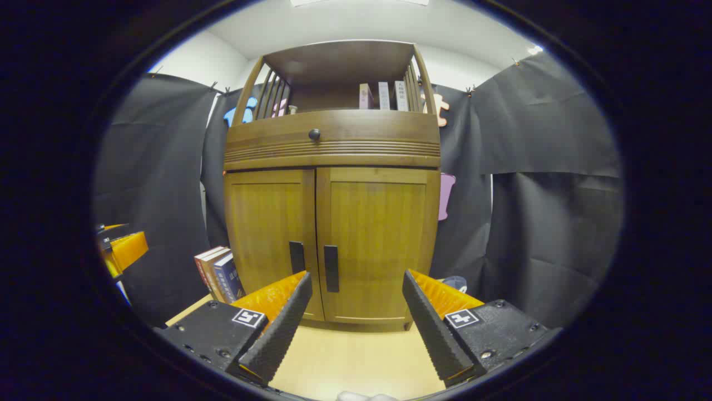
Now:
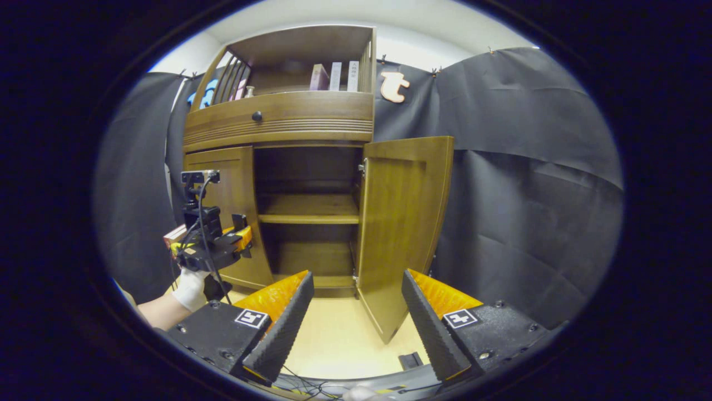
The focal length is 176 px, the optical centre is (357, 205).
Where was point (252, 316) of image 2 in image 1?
on the gripper
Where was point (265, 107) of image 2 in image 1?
[318, 126]
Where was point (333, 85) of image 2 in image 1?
[383, 106]
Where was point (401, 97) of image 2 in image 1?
[444, 120]
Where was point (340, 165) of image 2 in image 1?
hidden
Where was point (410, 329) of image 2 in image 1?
hidden
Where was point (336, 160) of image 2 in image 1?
hidden
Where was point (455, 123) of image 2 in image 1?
[498, 144]
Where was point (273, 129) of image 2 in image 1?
[335, 151]
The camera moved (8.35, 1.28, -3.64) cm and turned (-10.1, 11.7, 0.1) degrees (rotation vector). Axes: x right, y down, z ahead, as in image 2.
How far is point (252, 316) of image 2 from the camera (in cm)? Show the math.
Match in image 1: it moves with the camera, so can't triangulate
Estimated depth ≈ 6.3 cm
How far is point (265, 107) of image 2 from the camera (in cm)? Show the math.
Match in image 1: (318, 126)
Lens distortion: too large to triangulate
Estimated depth ≈ 33.6 cm
